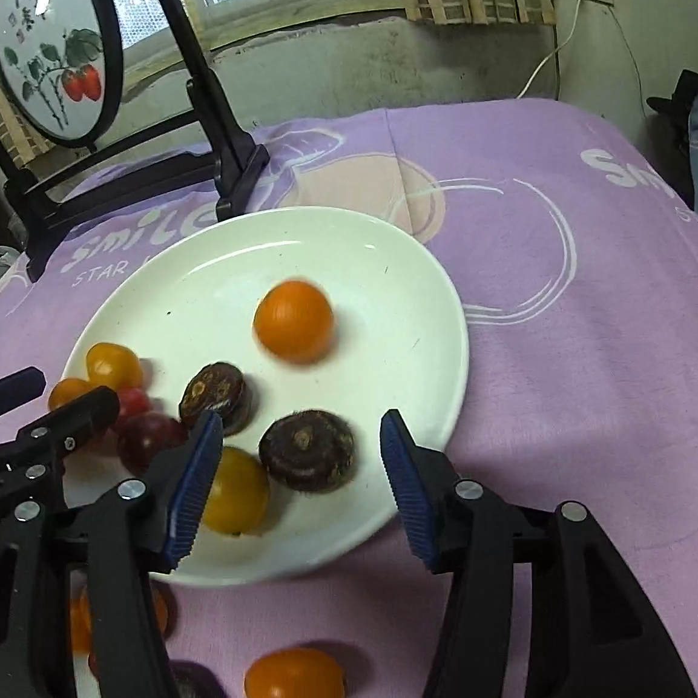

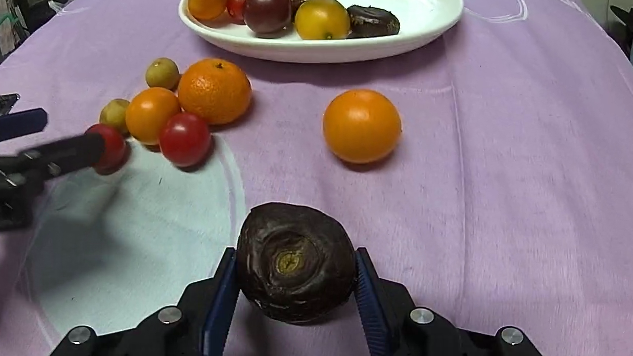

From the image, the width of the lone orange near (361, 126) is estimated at 0.039 m.
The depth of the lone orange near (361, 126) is 0.142 m.
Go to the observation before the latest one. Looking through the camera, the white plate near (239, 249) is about 0.287 m away.
